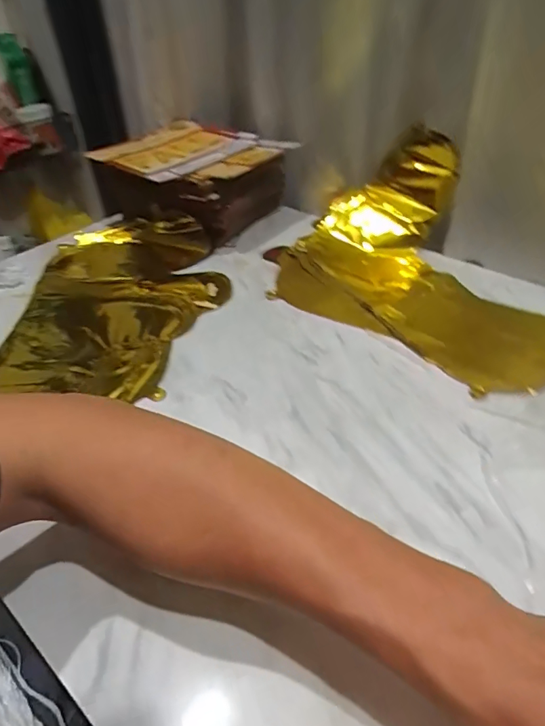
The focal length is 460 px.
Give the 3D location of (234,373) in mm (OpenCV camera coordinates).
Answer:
(-37, 10, 457)

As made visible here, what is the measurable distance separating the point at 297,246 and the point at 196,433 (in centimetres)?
44.3

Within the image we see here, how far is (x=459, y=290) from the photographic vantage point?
0.52 m

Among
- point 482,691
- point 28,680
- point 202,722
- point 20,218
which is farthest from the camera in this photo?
point 20,218

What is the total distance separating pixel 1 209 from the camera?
102.5 cm

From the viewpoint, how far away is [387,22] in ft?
1.81

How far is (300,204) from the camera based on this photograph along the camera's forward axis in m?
0.81

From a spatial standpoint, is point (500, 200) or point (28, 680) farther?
point (500, 200)

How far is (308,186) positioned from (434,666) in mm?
719

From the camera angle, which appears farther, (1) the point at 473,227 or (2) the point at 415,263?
(2) the point at 415,263

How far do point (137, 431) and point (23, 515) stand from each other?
0.08 metres

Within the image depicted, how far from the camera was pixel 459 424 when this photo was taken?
0.40 metres

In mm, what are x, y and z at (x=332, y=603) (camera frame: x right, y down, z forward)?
(26, 105, 201)

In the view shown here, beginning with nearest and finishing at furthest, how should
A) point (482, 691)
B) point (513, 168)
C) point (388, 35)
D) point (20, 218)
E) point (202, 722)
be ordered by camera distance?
point (482, 691) → point (202, 722) → point (513, 168) → point (388, 35) → point (20, 218)

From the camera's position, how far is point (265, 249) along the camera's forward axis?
0.65 m

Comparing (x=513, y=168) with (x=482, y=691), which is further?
(x=513, y=168)

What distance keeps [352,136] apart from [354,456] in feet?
1.70

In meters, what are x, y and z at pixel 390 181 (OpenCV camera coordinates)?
(0.163, -0.252, 0.636)

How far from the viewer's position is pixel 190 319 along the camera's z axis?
52.2 cm

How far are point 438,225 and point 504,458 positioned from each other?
0.35 metres

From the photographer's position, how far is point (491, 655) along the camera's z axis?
189 mm

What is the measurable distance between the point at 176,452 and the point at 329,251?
48.1cm

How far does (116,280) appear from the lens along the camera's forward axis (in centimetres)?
58.8
